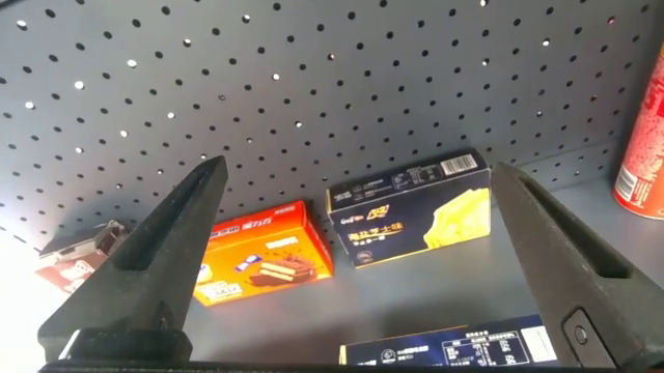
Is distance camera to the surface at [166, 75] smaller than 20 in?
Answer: yes
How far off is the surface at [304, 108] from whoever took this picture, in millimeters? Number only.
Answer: 308
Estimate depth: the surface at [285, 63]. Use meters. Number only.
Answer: 0.279
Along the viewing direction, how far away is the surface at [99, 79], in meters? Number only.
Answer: 0.276
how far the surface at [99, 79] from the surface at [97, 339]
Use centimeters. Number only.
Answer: 28.7
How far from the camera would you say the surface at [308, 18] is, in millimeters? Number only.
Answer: 257
